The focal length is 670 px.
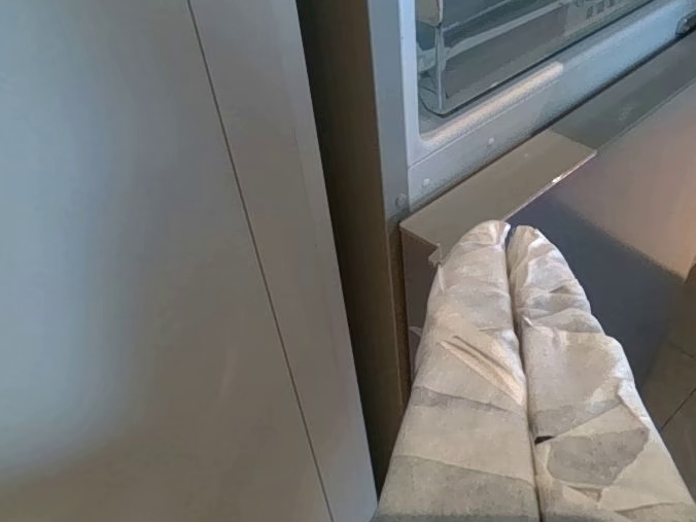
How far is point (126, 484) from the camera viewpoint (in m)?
0.50

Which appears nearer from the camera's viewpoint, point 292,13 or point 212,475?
point 292,13

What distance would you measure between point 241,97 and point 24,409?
21.9 centimetres

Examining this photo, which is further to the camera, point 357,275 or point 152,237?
point 357,275

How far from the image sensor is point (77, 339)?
16.21 inches

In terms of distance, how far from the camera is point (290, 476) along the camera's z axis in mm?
659

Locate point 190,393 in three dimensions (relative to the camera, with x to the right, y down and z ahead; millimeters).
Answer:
(-111, 96, 502)

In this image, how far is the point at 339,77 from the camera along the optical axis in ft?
1.48

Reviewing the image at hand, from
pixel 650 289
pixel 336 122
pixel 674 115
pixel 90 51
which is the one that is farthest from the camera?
pixel 650 289

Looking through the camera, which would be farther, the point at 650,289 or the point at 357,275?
the point at 650,289

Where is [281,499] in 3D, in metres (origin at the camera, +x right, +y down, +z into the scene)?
(-0.064, 0.237, 0.673)

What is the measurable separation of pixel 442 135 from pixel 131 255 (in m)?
0.25

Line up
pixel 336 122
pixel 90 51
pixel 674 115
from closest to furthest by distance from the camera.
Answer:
pixel 90 51 < pixel 336 122 < pixel 674 115

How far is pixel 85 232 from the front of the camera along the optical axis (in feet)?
1.25

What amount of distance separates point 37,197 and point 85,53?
2.94 inches

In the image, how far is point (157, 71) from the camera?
0.36 m

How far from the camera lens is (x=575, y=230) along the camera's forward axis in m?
0.64

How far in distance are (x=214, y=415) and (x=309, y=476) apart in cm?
19.3

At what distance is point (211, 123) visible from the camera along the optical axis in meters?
0.39

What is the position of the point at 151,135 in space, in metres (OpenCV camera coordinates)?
(-0.101, -0.066, 0.375)

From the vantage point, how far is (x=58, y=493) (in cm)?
46.4

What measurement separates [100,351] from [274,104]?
18.2 centimetres

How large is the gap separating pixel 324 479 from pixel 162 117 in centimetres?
46.3
